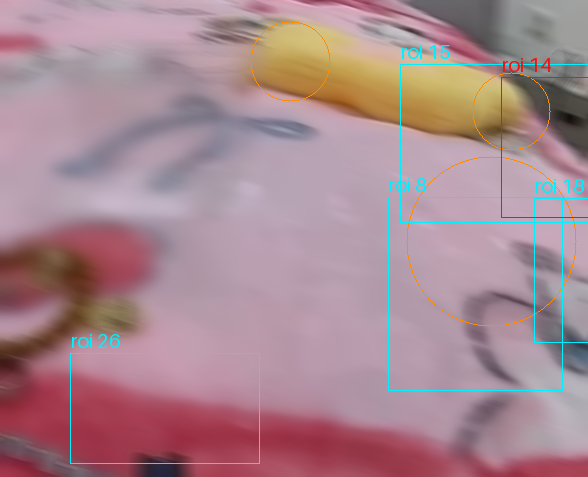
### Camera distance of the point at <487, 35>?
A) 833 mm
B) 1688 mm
B

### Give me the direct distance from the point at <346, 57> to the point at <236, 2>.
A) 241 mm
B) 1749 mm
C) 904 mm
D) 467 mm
C

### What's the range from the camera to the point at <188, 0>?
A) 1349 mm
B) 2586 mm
A

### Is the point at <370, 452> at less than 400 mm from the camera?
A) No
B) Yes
B

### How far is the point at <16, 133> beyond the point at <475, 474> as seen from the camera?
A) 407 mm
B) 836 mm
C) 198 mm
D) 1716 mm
C

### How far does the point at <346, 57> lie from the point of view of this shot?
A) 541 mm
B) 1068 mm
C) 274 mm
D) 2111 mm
A

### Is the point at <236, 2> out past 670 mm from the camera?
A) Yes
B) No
A

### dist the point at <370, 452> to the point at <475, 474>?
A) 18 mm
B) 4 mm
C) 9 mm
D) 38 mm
D

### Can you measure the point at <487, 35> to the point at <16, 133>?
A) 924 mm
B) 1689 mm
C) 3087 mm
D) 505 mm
B

